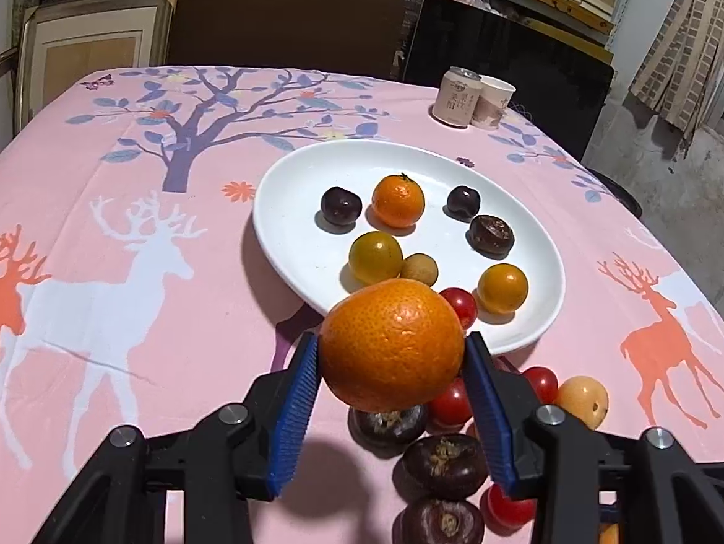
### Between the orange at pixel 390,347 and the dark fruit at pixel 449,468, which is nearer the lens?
The orange.

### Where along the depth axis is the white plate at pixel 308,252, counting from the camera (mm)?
275 mm.

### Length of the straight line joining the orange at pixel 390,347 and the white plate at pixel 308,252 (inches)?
7.3 in.

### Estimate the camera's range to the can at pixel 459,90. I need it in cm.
55.5 cm.

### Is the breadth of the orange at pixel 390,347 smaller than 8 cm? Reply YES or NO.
YES.

